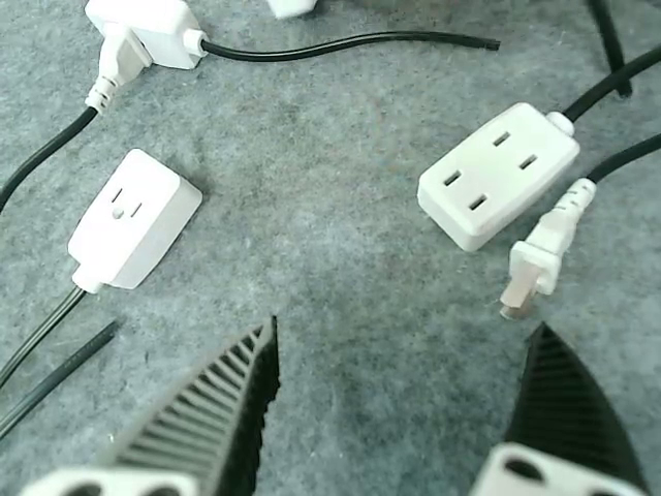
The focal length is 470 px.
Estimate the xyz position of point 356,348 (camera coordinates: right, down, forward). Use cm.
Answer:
(0.9, 3.1, 14.8)

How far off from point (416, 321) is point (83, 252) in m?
0.116

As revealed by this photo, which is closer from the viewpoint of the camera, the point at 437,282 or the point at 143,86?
the point at 437,282

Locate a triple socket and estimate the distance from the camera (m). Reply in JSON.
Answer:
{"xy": [497, 175], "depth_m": 0.139}

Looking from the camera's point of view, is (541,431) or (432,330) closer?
(541,431)

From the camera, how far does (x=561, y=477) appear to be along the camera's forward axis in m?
0.070

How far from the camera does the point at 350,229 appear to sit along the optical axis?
16.0cm

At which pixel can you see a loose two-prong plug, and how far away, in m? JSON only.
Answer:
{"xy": [538, 257], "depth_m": 0.132}

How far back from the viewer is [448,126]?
162 millimetres

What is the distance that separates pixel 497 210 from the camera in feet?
0.447

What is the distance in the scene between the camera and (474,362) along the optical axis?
14.0 cm

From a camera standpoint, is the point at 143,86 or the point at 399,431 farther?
the point at 143,86

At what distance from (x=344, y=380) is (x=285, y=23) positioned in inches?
5.65

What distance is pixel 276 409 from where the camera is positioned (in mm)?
149

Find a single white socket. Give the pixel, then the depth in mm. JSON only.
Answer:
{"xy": [133, 216], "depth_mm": 161}

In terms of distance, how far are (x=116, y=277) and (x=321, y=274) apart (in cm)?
7.0

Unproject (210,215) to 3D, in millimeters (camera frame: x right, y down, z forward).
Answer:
(-44, -13, 174)

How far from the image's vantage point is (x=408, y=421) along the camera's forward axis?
0.139 m

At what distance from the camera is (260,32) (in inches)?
7.61

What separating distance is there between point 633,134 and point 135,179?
0.544ft
